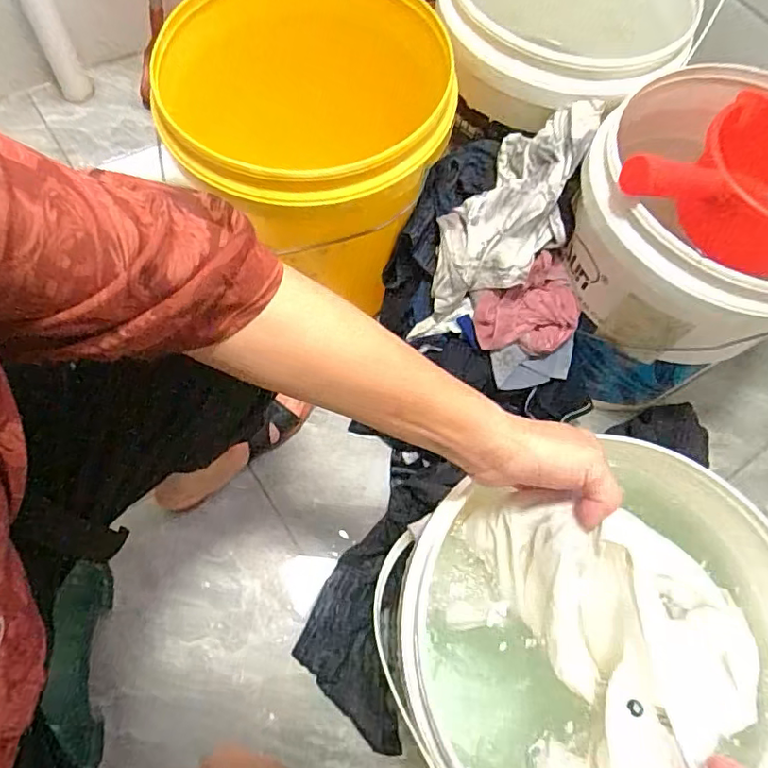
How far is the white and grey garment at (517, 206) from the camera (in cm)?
63.7
